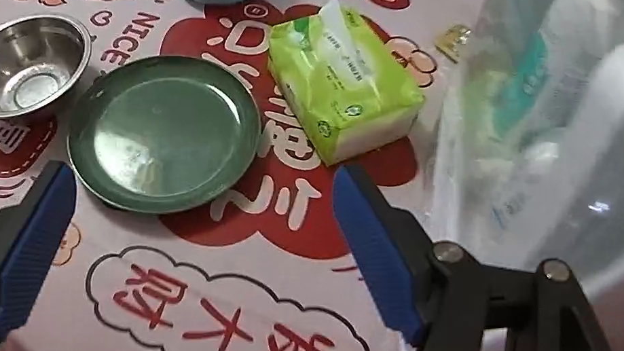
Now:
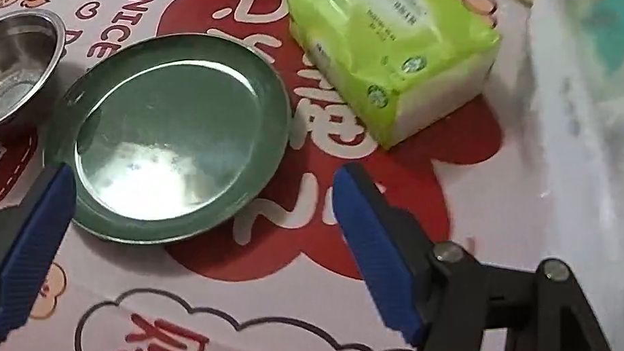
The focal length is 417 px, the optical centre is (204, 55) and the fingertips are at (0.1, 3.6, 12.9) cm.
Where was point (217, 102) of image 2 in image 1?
[207, 115]
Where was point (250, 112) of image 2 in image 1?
[231, 127]
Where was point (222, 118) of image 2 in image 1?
[209, 127]
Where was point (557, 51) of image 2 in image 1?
[452, 120]
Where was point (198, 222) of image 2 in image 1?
[186, 201]
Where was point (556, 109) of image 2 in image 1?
[445, 158]
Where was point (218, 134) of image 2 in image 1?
[206, 139]
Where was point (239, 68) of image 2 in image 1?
[226, 92]
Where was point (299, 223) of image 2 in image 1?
[258, 210]
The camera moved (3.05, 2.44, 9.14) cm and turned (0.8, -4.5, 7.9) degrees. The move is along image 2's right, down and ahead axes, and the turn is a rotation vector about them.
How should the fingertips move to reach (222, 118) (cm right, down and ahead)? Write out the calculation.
Same point in image 1: (209, 127)
Lens distortion: small
Without the rotation = (209, 127) rotated by (-0.8, 4.5, -7.9) degrees = (252, 130)
Shift in x = 252 - 222 = 30 px
Pixels from centre = 252 - 204 = 48 px
Depth = (focal length × move right - pixels from centre × move ahead) / shift = (417 × 3.05 - 48 × 9.14) / 30 = (1271.85 - 438.72) / 30 = 833.13 / 30 = 27.8 cm
Right of the camera = (x - centre x) × depth / focal length = (222 - 204) × 27.8 / 417 = 1.2 cm
Down from the camera = (y - centre y) × depth / focal length = (118 - 55) × 27.8 / 417 = 4.2 cm
Offset = (right, down, depth) - fingertips = (1.2, 4.2, 27.8) - (0.1, 3.6, 12.9) = (1.1, 0.6, 14.9) cm
Between the fingers? no
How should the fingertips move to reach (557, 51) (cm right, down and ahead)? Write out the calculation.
Same point in image 1: (452, 120)
Lens distortion: too large to triangulate
Depth by eye ≈ 14.1 cm
Right of the camera ≈ 16.3 cm
Down from the camera ≈ -0.2 cm
Offset = (right, down, depth) - fingertips = (16.3, -0.2, 14.1) - (0.1, 3.6, 12.9) = (16.2, -3.8, 1.2) cm
Between the fingers? no
